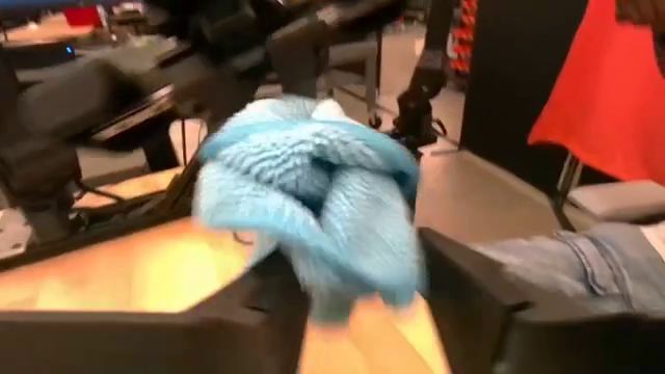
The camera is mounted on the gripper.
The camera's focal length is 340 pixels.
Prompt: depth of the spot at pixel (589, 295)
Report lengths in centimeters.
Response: 57.4 centimeters

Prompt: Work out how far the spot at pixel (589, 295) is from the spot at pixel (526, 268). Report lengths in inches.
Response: 4.2 inches

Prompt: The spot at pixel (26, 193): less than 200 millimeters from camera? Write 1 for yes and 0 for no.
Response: 0

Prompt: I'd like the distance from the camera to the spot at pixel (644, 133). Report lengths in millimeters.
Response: 1195 millimeters

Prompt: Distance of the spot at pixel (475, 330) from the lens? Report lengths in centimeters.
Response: 6.9 centimeters

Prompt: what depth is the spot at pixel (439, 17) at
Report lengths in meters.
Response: 0.572 meters

